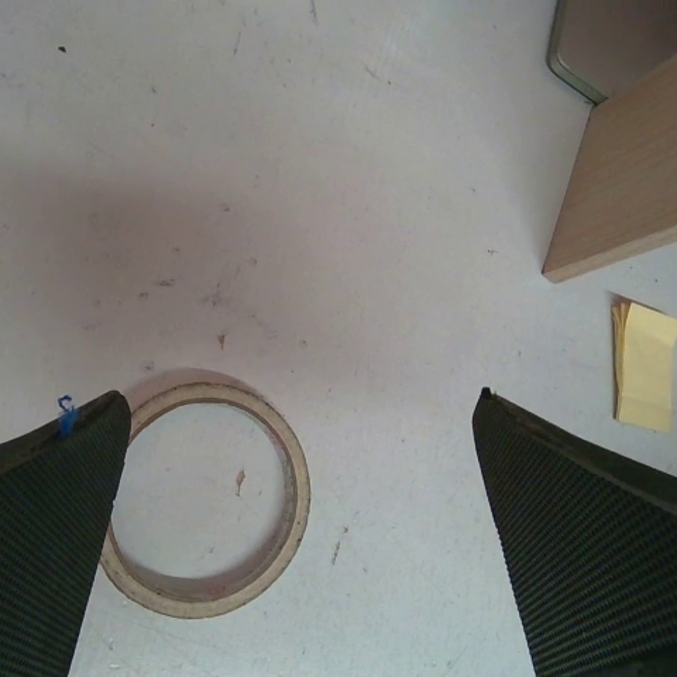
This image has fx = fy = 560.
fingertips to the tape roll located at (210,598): 11.8 cm
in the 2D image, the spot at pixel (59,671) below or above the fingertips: below
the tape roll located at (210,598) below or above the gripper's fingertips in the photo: below
